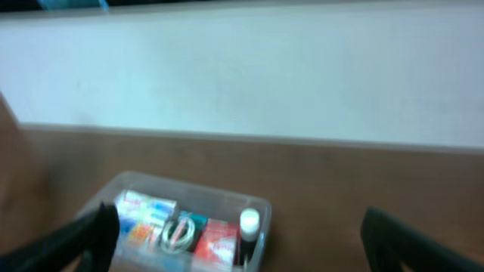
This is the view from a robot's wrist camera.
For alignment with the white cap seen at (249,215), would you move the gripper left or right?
Confirmed: right.
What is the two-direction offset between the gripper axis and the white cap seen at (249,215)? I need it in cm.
Move the gripper 1.4 cm to the right and 19.4 cm down.
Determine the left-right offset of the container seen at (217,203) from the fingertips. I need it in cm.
Roughly 4.4 cm to the left.
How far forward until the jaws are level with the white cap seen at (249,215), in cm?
21.5 cm forward.
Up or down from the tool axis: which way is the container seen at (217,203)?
To aim directly at the container seen at (217,203), the end effector must shift, in its own frame, down.
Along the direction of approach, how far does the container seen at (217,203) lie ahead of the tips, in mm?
Approximately 295 mm.
